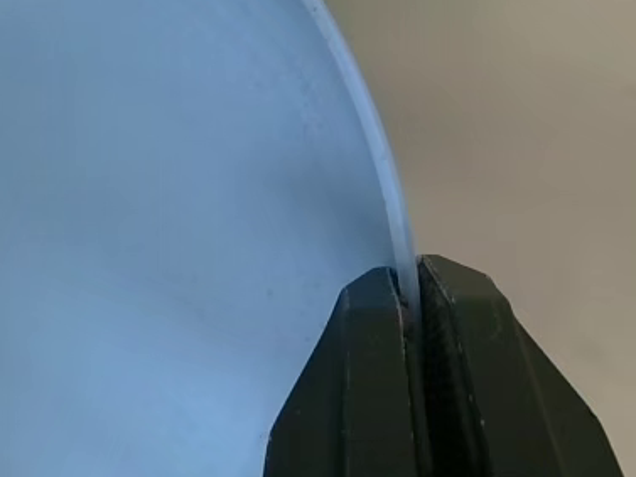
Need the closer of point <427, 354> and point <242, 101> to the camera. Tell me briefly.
Point <427, 354>, by the look of it.
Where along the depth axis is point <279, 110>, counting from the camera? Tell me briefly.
The depth is 115 mm.
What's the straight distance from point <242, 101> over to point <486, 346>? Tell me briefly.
roughly 68 mm
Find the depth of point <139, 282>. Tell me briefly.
Roughly 134 mm.
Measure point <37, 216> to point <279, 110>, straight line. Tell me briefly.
Roughly 67 mm.
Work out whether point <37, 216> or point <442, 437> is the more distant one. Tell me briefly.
The farther one is point <37, 216>.
